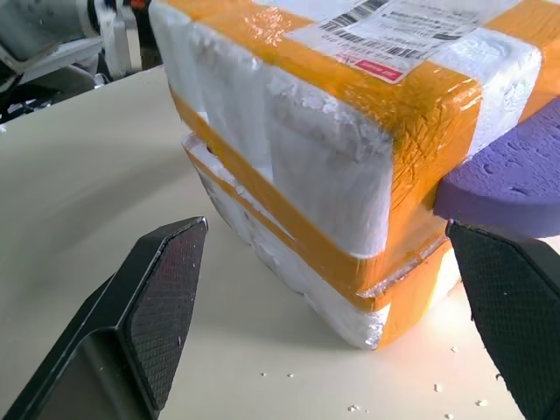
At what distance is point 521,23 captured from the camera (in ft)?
0.391

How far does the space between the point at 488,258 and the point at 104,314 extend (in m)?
0.082

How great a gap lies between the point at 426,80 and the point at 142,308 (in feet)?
0.315

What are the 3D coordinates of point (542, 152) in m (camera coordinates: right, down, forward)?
(0.098, -0.021, 0.126)

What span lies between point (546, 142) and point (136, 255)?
14.7cm

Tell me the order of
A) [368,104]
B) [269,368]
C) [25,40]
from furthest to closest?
[25,40]
[269,368]
[368,104]

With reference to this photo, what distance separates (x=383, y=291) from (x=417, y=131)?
0.295ft

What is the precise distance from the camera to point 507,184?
117 mm

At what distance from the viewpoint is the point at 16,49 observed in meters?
0.341

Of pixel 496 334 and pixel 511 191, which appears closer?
pixel 496 334

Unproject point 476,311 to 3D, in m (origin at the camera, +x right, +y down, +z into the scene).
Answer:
(0.050, 0.026, 0.086)

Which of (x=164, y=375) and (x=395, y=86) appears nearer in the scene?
(x=164, y=375)

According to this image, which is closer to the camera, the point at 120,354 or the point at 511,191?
the point at 120,354

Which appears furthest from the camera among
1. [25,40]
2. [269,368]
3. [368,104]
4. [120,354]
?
[25,40]

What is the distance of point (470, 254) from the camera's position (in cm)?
8.9

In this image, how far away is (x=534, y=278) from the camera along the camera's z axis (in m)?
0.065

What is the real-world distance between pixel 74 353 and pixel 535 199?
0.134 m

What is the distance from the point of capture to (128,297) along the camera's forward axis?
0.199 feet

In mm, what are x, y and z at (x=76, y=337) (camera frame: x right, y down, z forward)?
(-32, 20, 55)

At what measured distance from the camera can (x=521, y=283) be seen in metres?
0.069

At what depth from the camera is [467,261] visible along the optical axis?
9.0 cm

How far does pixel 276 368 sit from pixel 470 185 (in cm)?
20.6

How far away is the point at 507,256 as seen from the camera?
0.073m
